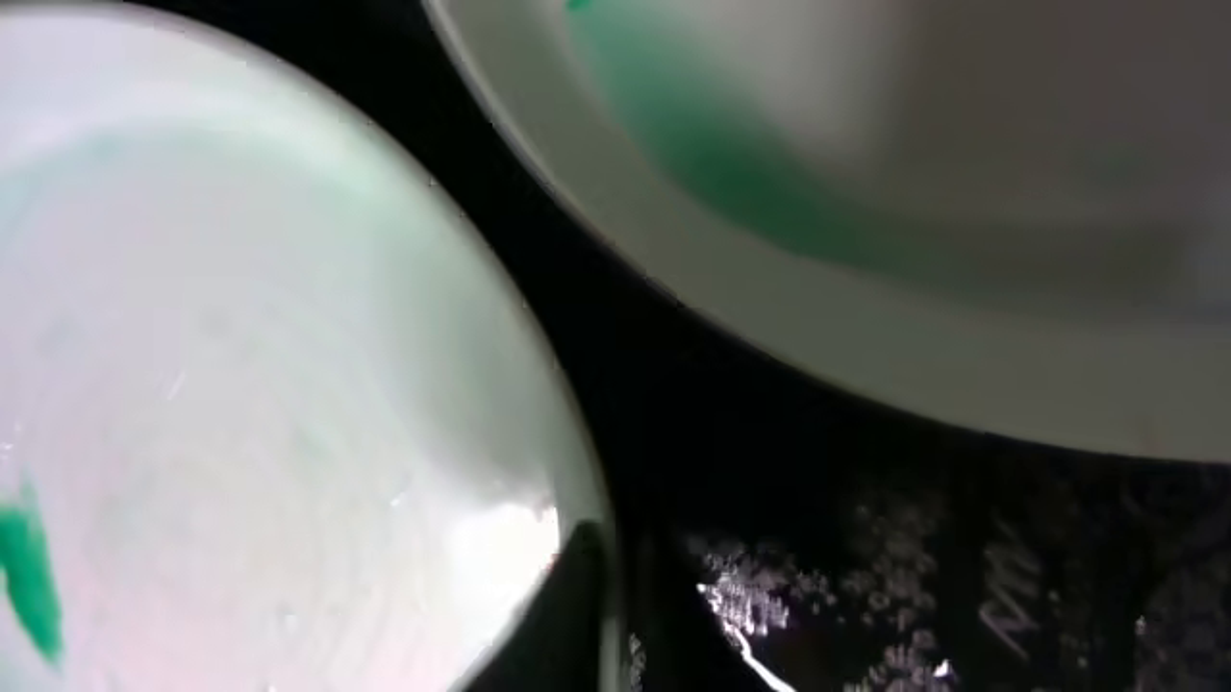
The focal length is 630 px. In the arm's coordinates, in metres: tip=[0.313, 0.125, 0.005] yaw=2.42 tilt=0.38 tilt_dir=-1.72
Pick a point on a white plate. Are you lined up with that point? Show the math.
White plate: at (297, 460)
Spot straight below the gripper: (622, 544)
Offset right in the image: about -0.063 m
Offset up in the image: about 0.010 m
Image right, in the arm's axes = (cos(yaw), sin(yaw)) = (cos(2.42), sin(2.42)) = (-0.751, 0.661)
Image up, in the arm's axes = (-sin(yaw), cos(yaw)) = (-0.661, -0.751)
Move = offset right * image right + offset up * image up = -0.063 * (-0.751, 0.661) + 0.010 * (-0.661, -0.751) = (0.041, -0.049) m
Goal = tip + move = (0.313, 0.125) + (0.041, -0.049) = (0.354, 0.076) m
Distance to move = sqrt(0.041^2 + (-0.049)^2) = 0.064 m
Lined up (within 0.02 m)? 0.064 >= 0.02, so no
